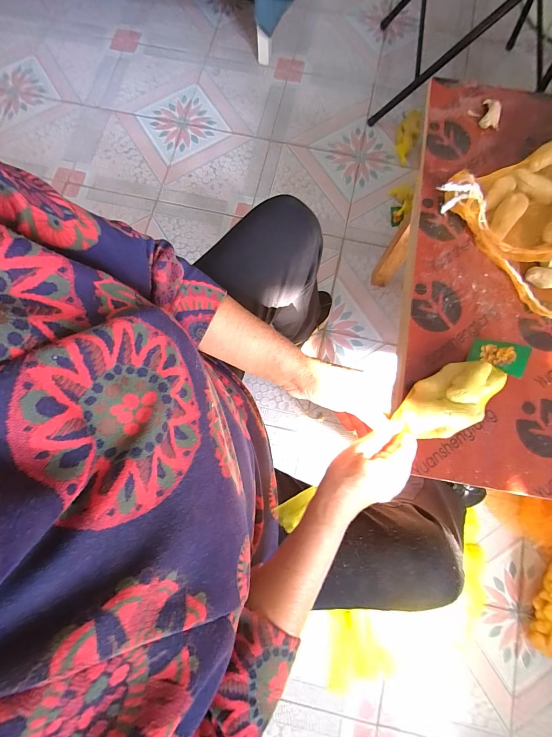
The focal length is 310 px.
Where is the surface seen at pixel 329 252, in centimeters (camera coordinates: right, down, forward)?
(17.0, -36.5, 96.6)

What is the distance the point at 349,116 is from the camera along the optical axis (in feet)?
3.52

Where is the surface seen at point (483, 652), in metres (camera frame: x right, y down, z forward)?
(0.520, 0.711, 0.767)

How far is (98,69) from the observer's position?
1.15m

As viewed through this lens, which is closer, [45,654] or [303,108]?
[45,654]

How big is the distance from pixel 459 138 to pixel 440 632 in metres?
1.01

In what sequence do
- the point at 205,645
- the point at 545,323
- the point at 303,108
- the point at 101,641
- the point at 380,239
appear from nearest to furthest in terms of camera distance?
the point at 101,641, the point at 205,645, the point at 545,323, the point at 380,239, the point at 303,108

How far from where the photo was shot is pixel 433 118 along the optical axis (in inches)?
19.08

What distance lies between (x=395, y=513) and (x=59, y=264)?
1.561 ft

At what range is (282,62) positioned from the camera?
1.13 m

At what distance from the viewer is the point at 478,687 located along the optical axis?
29.58 inches

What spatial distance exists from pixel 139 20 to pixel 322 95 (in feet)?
2.48

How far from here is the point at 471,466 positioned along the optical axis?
1.222 ft

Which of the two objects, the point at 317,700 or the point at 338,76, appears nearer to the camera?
the point at 317,700

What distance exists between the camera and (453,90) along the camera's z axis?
497 mm

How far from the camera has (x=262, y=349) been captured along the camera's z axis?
0.32m

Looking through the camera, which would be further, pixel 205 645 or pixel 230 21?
pixel 230 21

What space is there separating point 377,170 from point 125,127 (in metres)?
0.88

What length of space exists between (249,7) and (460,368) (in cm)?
154.5

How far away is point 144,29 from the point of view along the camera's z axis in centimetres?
115.3

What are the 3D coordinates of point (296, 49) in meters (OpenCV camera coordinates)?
(0.077, -1.186, 1.137)

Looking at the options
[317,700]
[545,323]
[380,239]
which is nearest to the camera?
[545,323]

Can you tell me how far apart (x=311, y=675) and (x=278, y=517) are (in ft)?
2.29
